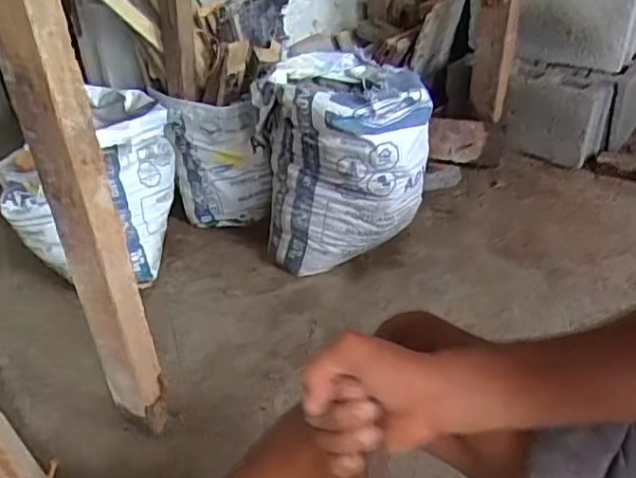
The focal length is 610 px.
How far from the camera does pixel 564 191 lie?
4.937ft

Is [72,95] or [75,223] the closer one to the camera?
[72,95]

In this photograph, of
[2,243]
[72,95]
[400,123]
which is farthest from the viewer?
[2,243]

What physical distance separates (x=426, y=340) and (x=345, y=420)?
0.480 ft

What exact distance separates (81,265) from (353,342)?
0.473 m

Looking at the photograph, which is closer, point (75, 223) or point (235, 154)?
point (75, 223)

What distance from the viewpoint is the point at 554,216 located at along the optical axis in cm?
141.5

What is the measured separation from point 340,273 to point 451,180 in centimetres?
46.1

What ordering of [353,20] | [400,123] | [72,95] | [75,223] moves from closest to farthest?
1. [72,95]
2. [75,223]
3. [400,123]
4. [353,20]

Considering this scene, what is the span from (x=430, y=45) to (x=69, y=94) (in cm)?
123.8

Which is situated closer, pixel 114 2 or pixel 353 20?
pixel 114 2

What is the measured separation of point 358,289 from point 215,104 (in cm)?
47.7

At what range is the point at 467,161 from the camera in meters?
1.575

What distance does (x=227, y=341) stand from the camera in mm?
1091

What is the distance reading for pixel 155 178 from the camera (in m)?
1.268

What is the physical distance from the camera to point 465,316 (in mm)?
1120

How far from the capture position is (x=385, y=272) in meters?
1.246

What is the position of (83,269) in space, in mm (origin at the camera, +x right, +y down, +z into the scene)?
(-291, 38, 764)

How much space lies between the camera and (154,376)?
34.25 inches

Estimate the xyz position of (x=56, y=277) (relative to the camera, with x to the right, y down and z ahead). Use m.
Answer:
(-0.537, 0.079, 1.261)

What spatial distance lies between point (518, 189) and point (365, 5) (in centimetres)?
83.1

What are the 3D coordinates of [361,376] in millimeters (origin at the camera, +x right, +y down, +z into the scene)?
(29, 91, 407)

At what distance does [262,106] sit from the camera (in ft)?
3.753
